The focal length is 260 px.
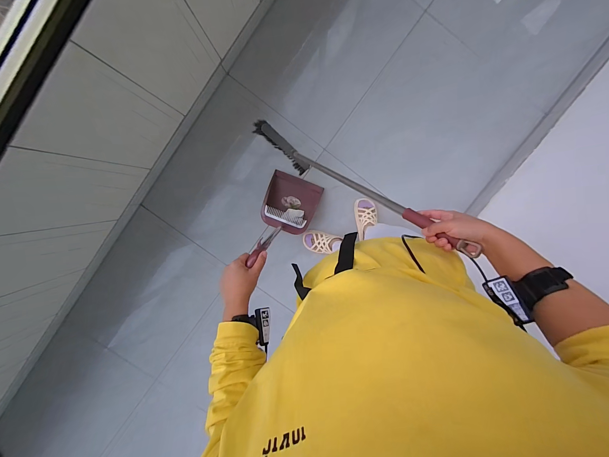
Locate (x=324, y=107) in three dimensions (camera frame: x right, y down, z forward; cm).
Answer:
(15.8, -94.7, 202.3)

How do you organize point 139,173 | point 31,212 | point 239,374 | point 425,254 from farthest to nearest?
point 139,173 → point 31,212 → point 425,254 → point 239,374

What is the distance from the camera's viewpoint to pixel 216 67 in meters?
1.193

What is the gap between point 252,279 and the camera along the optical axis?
536 millimetres

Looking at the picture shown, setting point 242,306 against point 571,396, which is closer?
point 571,396

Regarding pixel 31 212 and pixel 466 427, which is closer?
pixel 466 427

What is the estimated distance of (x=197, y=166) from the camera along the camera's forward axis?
1.581 metres

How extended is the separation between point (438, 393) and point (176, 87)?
1.251 metres

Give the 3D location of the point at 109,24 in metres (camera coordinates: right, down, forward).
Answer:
(-0.525, -0.548, 0.696)

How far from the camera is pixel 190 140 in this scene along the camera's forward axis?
1.459 meters

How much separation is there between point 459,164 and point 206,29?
1483 millimetres

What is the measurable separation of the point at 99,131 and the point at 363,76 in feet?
5.642

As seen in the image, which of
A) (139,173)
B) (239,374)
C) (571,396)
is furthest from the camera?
(139,173)

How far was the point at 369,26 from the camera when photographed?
190.1 cm

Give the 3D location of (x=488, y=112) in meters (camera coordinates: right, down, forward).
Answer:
(1.135, -0.716, 1.599)

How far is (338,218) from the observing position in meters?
1.492

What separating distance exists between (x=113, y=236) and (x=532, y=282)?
173.7 cm

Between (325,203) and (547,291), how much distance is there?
115.8 cm

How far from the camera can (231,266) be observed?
21.29 inches

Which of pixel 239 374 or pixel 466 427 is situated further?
pixel 239 374

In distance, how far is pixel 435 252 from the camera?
511 mm

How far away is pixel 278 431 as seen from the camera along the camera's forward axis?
9.42 inches

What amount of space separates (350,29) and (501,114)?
127.6 centimetres
